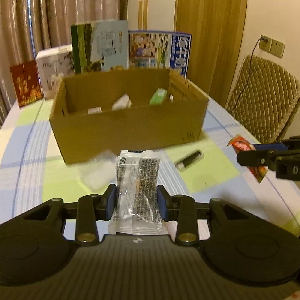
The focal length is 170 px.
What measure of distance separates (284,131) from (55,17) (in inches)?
69.28

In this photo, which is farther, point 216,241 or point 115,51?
point 115,51

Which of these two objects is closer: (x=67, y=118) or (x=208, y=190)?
(x=67, y=118)

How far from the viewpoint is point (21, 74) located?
443mm

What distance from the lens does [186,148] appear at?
434 mm

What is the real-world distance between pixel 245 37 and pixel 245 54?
0.109 m

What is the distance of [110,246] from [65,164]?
355 mm

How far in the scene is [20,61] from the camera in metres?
1.012

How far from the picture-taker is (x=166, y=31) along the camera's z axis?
1.891 ft

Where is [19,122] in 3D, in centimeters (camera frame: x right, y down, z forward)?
(-44.2, -9.3, 45.7)

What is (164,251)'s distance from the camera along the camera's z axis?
0.054 metres

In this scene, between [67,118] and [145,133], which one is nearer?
[67,118]

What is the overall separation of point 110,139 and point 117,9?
4.547 feet

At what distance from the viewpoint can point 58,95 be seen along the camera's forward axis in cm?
34.1

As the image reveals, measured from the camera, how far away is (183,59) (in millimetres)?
681

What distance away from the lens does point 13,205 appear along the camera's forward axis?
0.861 feet

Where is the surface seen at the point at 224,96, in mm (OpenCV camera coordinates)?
(536, -371, 1104)
